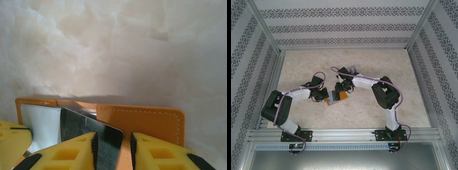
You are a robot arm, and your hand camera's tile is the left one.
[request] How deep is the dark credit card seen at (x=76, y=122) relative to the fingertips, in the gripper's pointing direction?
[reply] 0.8 inches
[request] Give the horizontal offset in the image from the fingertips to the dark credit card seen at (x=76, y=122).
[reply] Left: 1.2 inches
